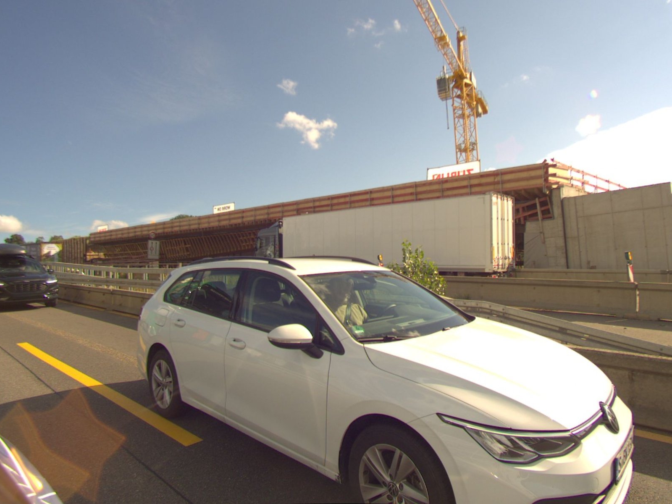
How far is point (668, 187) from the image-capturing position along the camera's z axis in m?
19.0

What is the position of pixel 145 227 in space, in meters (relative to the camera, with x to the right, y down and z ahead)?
(-22.75, -2.83, 50.63)

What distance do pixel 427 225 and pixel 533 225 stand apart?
182 inches

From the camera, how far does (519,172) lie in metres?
22.4

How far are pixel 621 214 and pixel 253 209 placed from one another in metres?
27.4

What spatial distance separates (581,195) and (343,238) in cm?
1358

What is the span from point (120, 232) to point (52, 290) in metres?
45.5

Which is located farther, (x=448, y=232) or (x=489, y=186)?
(x=489, y=186)

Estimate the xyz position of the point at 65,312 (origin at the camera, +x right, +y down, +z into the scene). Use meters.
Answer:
(-7.99, 1.73, 12.59)

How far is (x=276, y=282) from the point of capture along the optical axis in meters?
3.23

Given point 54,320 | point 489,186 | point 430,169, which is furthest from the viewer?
point 430,169

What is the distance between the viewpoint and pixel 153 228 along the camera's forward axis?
4917 cm

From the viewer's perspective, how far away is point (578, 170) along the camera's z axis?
23.7 meters

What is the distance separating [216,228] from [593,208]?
31.6m

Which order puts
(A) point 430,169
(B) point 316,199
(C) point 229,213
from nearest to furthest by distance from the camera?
(A) point 430,169
(B) point 316,199
(C) point 229,213

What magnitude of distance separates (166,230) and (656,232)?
43983 millimetres

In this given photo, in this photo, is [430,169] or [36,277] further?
[430,169]

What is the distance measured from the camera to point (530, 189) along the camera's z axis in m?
22.1

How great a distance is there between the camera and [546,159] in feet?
70.8

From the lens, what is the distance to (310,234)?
2486 cm

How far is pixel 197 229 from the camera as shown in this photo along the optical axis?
141 feet

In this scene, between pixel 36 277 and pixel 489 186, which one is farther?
pixel 489 186

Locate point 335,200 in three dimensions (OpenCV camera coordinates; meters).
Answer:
(0.02, -3.67, 30.97)
